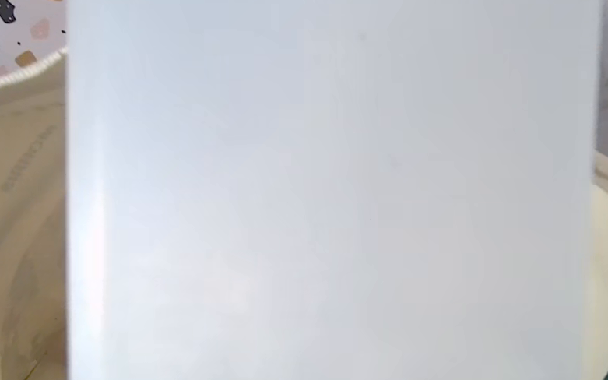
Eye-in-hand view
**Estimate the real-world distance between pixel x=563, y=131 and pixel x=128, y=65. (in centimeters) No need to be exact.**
5 centimetres or so.

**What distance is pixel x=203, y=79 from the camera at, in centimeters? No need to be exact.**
I'd say 7 centimetres.

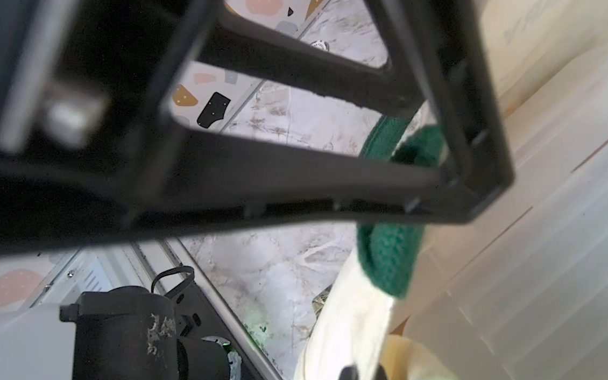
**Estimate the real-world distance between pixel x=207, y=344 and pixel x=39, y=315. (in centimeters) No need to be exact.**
12 centimetres or so.

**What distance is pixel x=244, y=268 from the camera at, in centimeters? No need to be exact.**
I'd say 40 centimetres.

